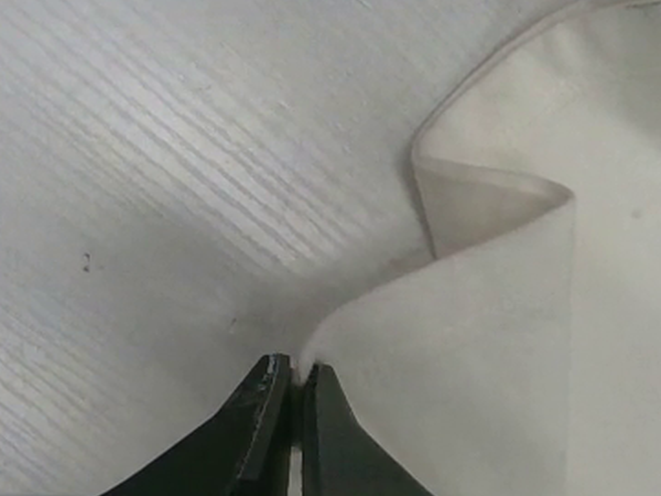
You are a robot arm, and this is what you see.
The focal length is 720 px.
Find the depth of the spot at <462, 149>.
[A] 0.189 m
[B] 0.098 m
[A]
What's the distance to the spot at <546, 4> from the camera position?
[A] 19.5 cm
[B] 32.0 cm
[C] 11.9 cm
[A]
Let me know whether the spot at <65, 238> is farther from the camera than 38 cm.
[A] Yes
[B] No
[B]
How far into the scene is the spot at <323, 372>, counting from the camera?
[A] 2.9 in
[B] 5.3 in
[B]
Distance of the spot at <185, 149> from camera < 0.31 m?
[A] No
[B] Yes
[B]
